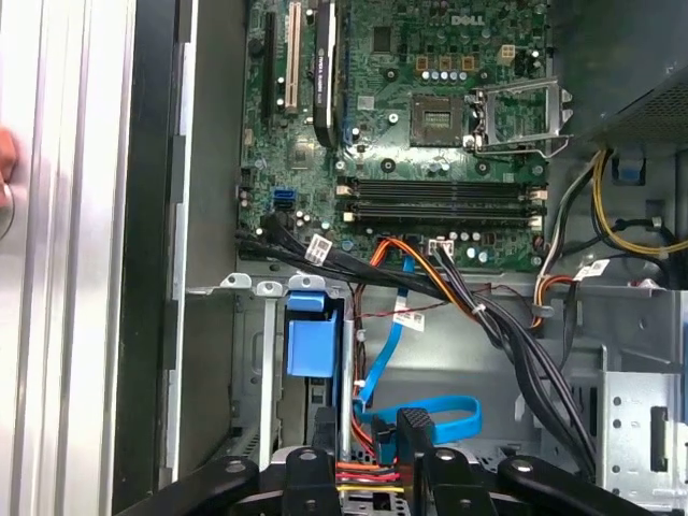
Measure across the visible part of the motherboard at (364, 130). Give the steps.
Real size ≈ 22.7 cm
Edge pixels: (244, 127), (527, 135)
Size in pixels = √((527 - 244)² + (135 - 127)²) = 283 px
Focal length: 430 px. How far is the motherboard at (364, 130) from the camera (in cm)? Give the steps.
Depth = focal length · real size / size in pixels = 430 · 22.7 / 283 = 34.5 cm
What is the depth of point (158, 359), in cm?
19.0
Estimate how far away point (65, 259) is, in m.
0.374
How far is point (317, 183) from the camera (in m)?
0.345
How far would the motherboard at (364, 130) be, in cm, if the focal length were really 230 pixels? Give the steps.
Depth = focal length · real size / size in pixels = 230 · 22.7 / 283 = 18.4 cm
